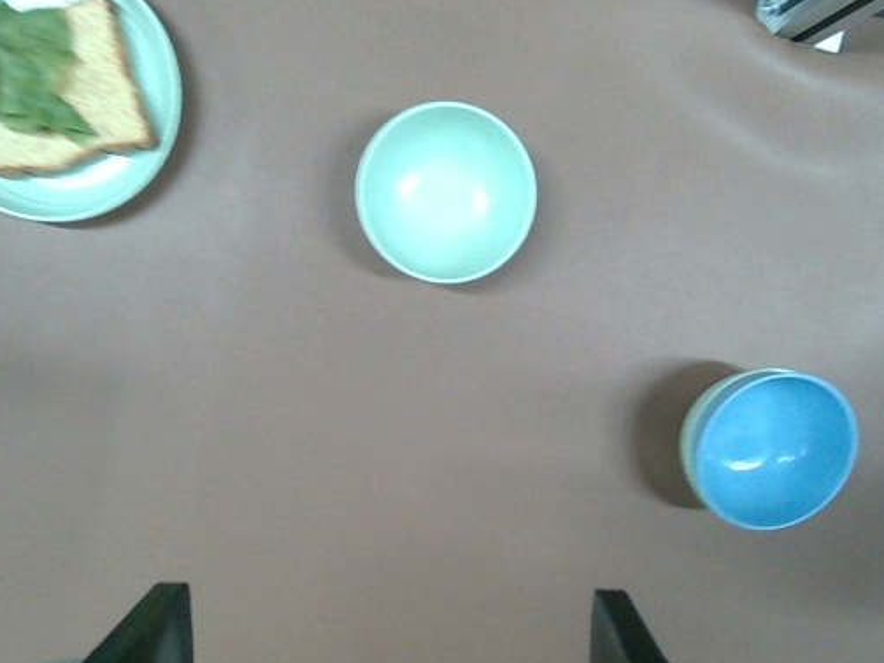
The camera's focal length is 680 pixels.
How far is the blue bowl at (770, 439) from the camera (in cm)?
56.0
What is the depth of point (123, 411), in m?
0.57
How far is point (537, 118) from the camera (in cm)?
56.4
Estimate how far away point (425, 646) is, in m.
0.61
